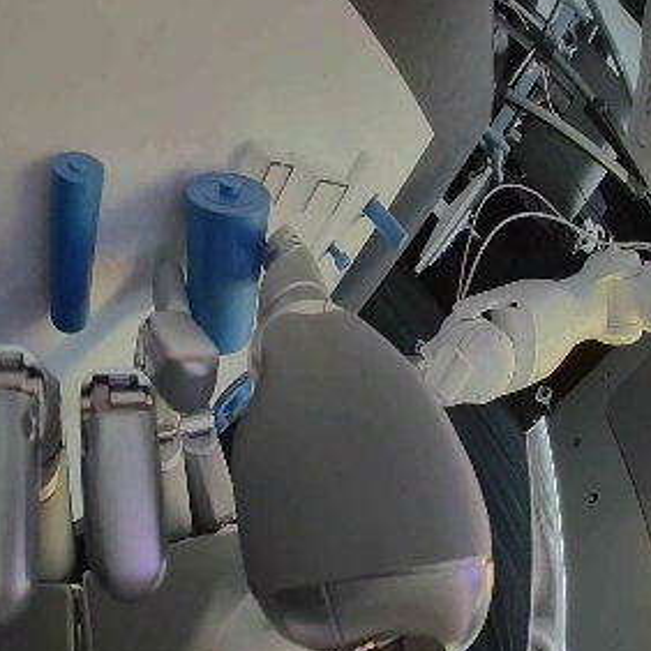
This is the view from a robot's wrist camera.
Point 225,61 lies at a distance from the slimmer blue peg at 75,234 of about 6.8 centimeters.
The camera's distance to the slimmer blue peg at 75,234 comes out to 6.4 centimeters.
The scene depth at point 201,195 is 10.2 centimeters.
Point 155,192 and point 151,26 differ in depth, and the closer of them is point 151,26.
